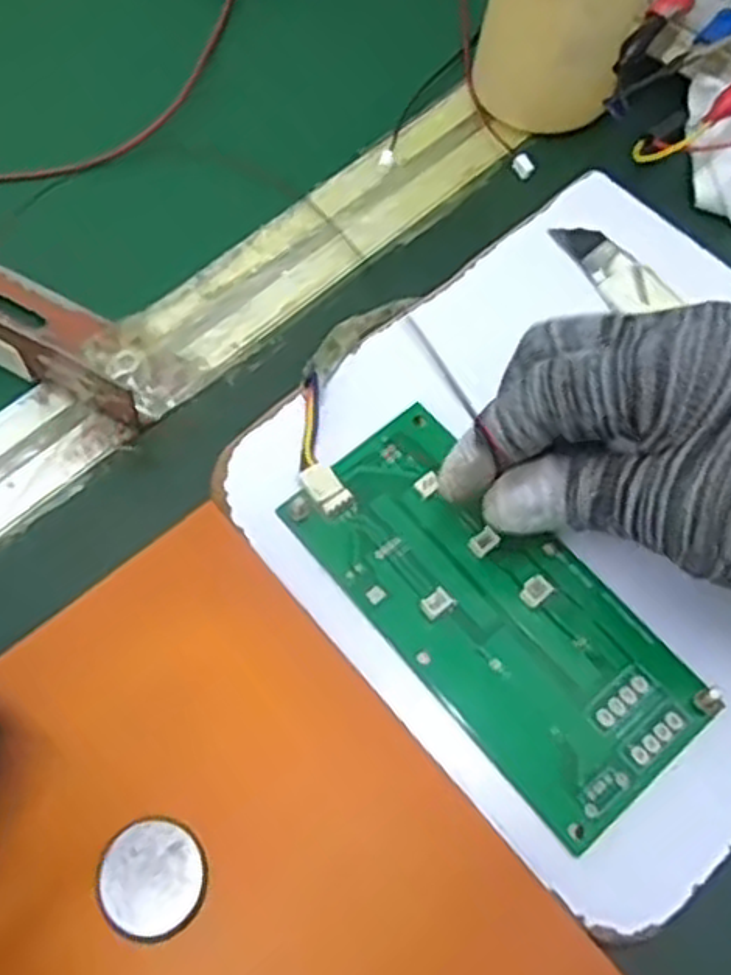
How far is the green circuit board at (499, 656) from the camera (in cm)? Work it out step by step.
Edges: (336, 465), (652, 781)
Actual size ≈ 14.0 cm
Size in pixels = √((652 - 336)² + (781 - 465)²) = 447 px
Focal length ≈ 980 px
Distance = focal length × actual size / size in pixels = 980 × 14.0 / 447 = 30.7 cm
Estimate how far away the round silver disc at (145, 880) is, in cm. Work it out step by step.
Edges: (151, 818), (151, 943)
Actual size ≈ 3.4 cm
Size in pixels = 943 - 818 = 125 px
Distance = focal length × actual size / size in pixels = 980 × 3.4 / 125 = 26.7 cm
